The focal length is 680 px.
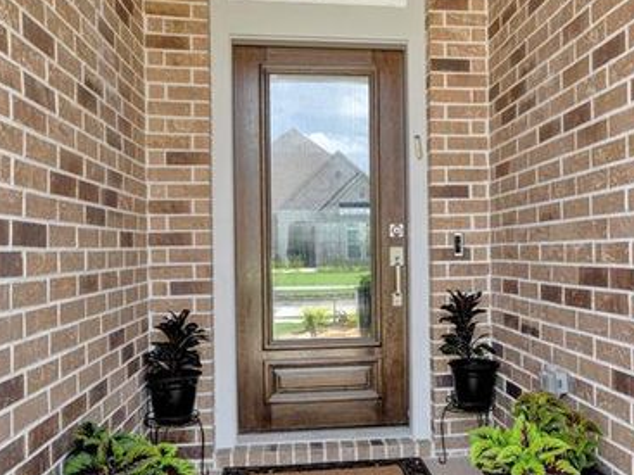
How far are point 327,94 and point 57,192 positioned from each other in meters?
1.70

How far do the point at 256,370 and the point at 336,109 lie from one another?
1394 mm

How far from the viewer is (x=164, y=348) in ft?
10.7

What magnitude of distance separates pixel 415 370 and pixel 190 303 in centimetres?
117

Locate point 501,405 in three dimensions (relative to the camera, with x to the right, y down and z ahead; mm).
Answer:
(880, 790, 3139)

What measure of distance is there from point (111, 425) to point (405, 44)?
7.32 feet

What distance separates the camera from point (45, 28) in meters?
2.13

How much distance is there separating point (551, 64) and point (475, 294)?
124cm

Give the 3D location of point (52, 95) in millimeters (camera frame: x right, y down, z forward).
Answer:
(-786, -428, 2169)

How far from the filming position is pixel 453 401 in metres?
3.32

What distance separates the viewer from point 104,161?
107 inches

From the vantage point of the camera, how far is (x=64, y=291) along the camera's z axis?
87.6 inches

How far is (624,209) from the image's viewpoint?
2013mm

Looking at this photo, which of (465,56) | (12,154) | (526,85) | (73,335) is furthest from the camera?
(465,56)

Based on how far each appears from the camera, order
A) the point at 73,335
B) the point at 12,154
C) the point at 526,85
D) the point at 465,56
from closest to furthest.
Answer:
the point at 12,154 → the point at 73,335 → the point at 526,85 → the point at 465,56

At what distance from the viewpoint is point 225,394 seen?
340 centimetres

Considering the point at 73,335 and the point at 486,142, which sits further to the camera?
the point at 486,142

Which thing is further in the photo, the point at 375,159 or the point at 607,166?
the point at 375,159

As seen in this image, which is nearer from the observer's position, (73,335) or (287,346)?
(73,335)

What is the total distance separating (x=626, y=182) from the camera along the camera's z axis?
200 centimetres

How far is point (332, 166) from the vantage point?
3525mm

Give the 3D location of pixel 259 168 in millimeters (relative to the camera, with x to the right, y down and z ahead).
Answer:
(-271, -348, 3500)

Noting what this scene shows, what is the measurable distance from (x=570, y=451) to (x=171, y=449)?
48.5 inches
